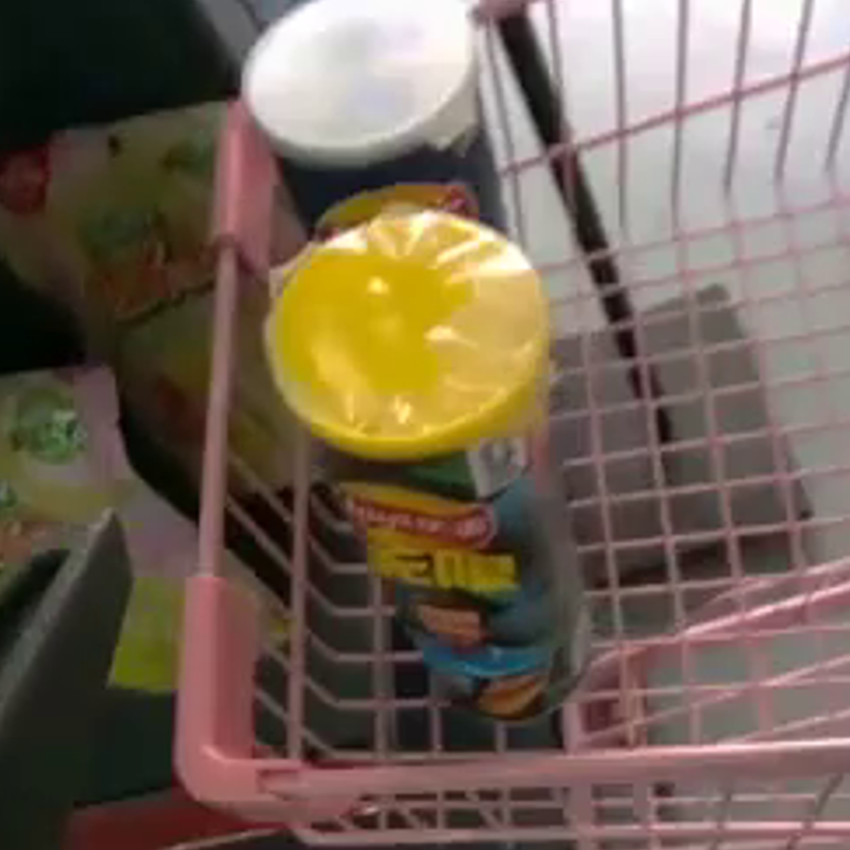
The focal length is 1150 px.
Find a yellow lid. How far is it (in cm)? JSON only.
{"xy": [414, 309], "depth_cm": 27.3}
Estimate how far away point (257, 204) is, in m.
0.47
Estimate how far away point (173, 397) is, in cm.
58.6
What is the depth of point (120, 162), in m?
0.54
